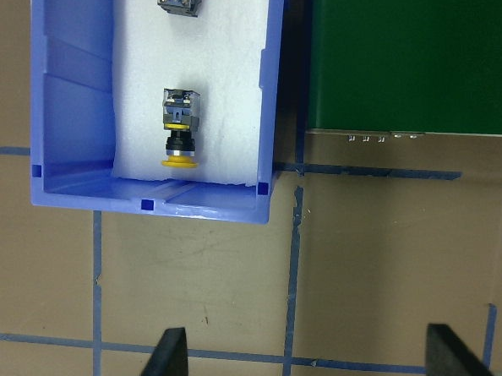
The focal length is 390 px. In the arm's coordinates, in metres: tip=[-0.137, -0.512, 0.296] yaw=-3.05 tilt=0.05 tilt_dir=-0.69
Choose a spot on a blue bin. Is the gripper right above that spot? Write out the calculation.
Blue bin: at (72, 144)
Going straight down, the gripper lands at: (294, 222)
Error right in the picture ~ -0.205 m
Error up in the picture ~ 0.092 m
Picture right, in the arm's axes = (cos(yaw), sin(yaw)) = (cos(-3.05), sin(-3.05)) = (-0.996, -0.091)
Picture up, in the arm's axes = (-sin(yaw), cos(yaw)) = (0.091, -0.996)
Move = error right * picture right + error up * picture up = -0.205 * (-0.996, -0.091) + 0.092 * (0.091, -0.996) = (0.213, -0.073) m
New position = tip + move = (-0.137, -0.512) + (0.213, -0.073) = (0.076, -0.585) m
Length of the move = sqrt(0.213**2 + (-0.073)**2) = 0.225 m
Lined up (within 0.02 m)? 0.225 >= 0.02, so no
